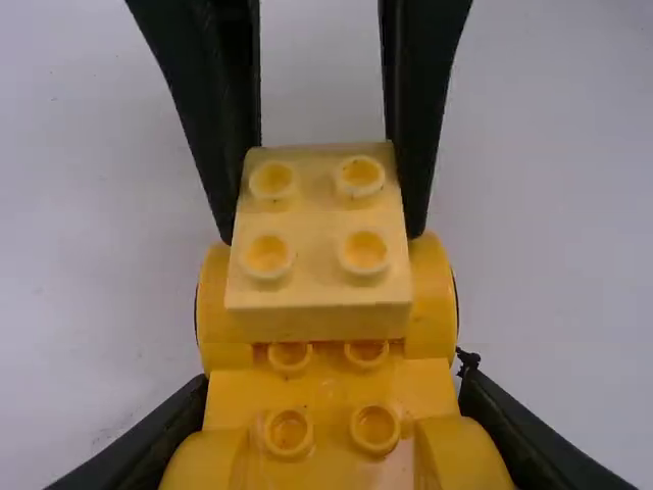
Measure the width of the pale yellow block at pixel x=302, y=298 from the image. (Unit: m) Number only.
0.031
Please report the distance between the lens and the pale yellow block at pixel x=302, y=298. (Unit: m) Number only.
0.066
